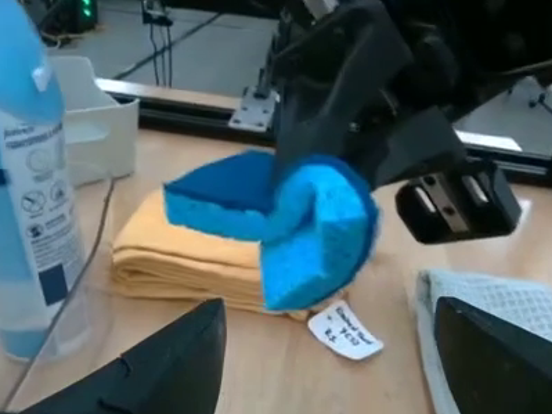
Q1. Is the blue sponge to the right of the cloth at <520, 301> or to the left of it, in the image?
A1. left

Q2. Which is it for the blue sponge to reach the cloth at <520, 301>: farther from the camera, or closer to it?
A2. farther

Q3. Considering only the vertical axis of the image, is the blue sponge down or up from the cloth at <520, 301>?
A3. up

